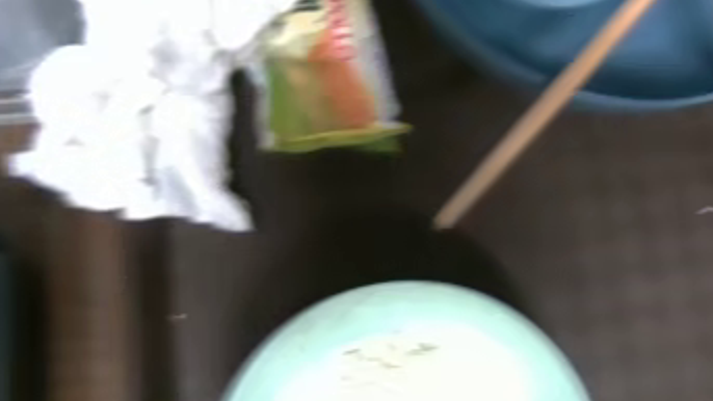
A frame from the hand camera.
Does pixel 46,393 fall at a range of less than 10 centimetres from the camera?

no

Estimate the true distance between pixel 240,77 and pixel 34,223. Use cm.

9.2 centimetres or so.

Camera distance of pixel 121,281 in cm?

About 25.8 centimetres.

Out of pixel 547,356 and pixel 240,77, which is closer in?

Should be pixel 547,356.

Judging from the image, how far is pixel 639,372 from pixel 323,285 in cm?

Looks like 13.0 centimetres.

